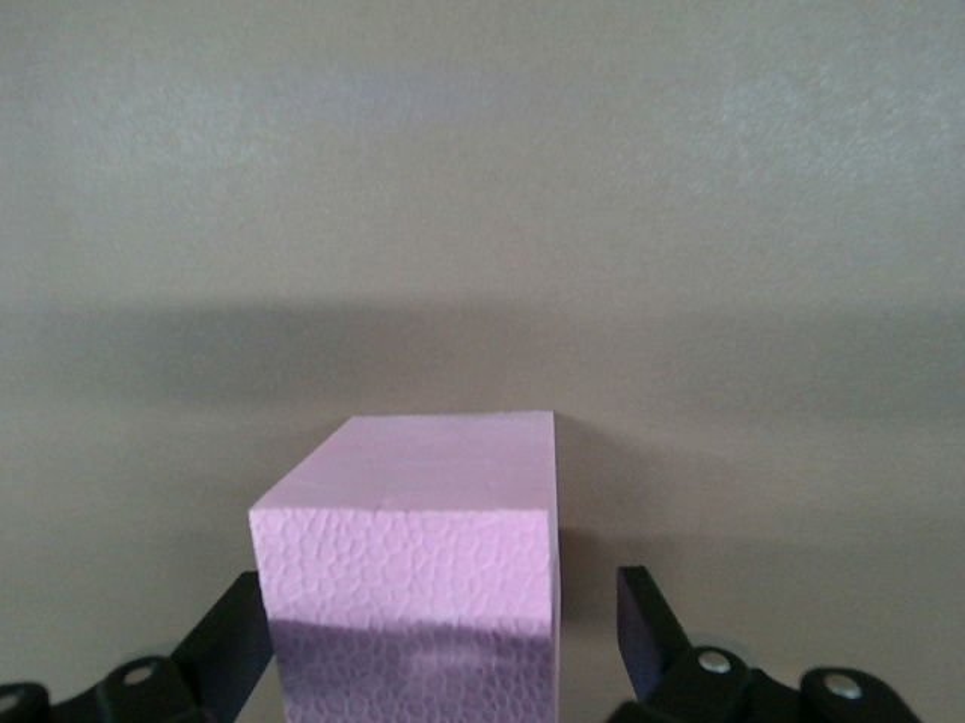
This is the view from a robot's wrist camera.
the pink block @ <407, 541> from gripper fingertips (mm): 62
